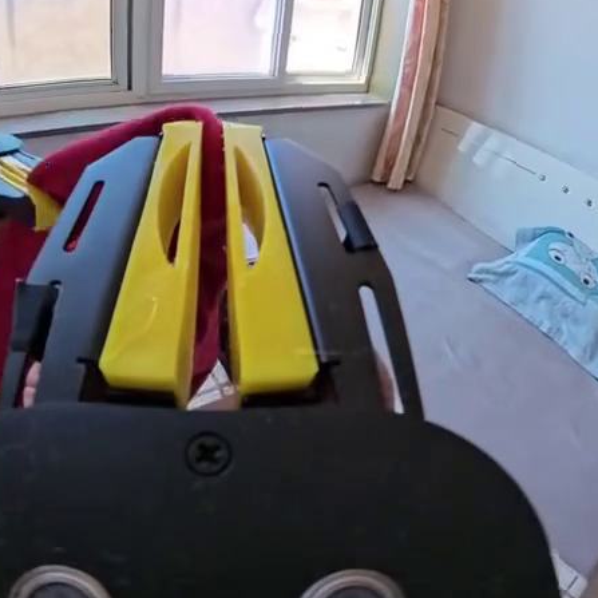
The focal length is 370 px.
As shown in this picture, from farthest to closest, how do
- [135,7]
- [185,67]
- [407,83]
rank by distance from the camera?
[407,83]
[185,67]
[135,7]

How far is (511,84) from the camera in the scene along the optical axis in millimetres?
1905

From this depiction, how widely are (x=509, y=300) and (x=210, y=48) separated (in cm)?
200.8

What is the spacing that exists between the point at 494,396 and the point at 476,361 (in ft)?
0.567

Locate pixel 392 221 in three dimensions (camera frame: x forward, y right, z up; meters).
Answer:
(2.198, 0.564, 0.432)

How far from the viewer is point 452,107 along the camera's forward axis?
226.4cm

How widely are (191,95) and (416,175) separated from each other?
1.713 metres

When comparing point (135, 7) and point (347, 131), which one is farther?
point (347, 131)

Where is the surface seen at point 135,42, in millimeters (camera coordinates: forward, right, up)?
(1287, -718, 1129)

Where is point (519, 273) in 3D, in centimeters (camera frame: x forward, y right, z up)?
(184.4, 115.4, 5.7)

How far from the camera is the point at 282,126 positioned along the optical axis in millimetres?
1824

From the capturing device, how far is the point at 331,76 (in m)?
2.160

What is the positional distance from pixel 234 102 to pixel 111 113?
0.659 meters

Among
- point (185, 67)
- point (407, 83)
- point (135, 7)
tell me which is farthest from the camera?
point (407, 83)

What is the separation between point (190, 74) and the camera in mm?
1595

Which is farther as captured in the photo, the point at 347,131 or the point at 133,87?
the point at 347,131

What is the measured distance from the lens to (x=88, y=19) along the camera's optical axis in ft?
3.690

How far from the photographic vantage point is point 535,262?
183.5 centimetres

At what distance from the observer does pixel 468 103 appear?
216.9 centimetres

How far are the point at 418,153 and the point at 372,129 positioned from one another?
1.262 feet

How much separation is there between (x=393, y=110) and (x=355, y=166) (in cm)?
44.7

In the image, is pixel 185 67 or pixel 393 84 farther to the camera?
pixel 393 84

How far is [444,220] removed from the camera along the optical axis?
232.9 cm
